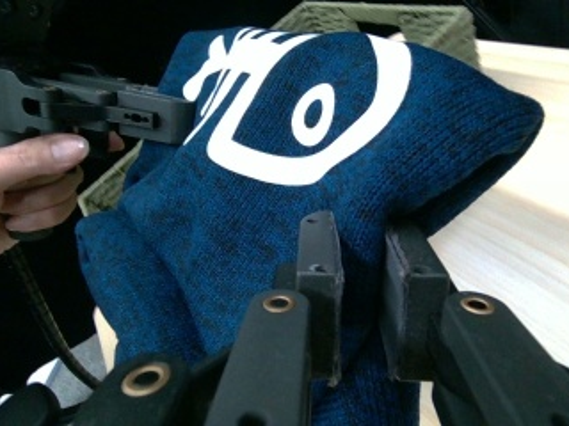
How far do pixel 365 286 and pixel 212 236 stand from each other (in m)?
0.07

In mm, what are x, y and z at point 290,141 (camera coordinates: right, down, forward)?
(3, -26, 138)

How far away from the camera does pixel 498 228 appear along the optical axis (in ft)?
1.02

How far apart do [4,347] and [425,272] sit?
1520 millimetres

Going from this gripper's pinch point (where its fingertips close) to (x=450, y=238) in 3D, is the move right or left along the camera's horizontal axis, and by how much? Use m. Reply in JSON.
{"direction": "right", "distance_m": 0.128}

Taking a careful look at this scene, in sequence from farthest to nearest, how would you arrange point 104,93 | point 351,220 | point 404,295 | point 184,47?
point 184,47, point 104,93, point 351,220, point 404,295

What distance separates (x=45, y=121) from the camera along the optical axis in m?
0.20

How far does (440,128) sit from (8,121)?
0.21 meters

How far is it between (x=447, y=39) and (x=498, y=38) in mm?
1263

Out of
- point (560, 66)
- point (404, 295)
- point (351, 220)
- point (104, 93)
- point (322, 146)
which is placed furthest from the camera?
point (560, 66)

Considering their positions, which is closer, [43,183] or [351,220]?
[351,220]

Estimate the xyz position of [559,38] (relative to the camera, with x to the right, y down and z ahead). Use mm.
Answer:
(942, -601, 1242)

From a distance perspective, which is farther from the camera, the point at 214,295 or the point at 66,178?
the point at 66,178

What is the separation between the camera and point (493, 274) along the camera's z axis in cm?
29.0

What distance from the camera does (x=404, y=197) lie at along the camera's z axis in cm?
9.0

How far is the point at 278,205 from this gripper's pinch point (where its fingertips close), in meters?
0.03

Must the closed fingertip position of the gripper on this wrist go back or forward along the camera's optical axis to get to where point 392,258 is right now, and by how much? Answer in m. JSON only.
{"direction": "back", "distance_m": 0.031}

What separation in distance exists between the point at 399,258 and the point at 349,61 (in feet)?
0.26

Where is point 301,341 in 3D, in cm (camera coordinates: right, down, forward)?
(0.3, 1.9, 5.7)

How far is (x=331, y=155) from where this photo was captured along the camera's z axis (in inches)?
4.46

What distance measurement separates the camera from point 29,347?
50.72 inches

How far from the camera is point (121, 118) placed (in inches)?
8.21

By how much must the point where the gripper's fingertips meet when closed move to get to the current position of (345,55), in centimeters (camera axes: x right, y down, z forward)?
(0.3, -6.0, 2.0)

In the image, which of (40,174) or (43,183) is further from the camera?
(43,183)

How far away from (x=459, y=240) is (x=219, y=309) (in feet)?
0.85

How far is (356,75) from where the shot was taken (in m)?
0.12

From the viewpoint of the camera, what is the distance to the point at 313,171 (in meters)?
0.12
